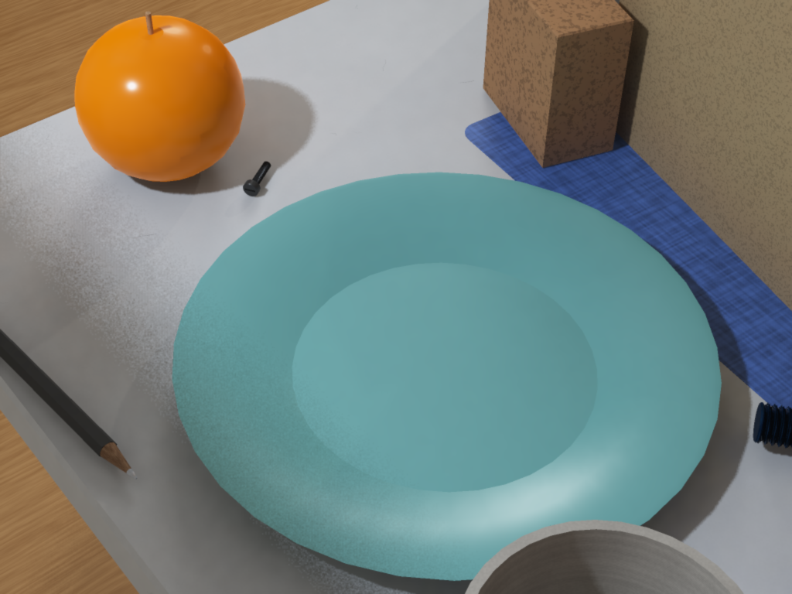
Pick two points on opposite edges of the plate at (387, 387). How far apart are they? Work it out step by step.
True size ≈ 20.9 cm
Endpoints: (194, 449), (691, 291)
Apparent size = √((691 - 194)² + (449 - 291)²) = 522 px
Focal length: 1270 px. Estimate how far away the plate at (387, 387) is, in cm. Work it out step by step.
Depth = focal length × true size / apparent size = 1270 × 20.9 / 522 = 50.8 cm
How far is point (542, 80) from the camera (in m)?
0.572
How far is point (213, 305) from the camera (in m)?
0.511
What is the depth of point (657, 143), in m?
0.588
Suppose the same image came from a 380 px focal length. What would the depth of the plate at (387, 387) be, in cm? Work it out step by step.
Depth = focal length × true size / apparent size = 380 × 20.9 / 522 = 15.2 cm
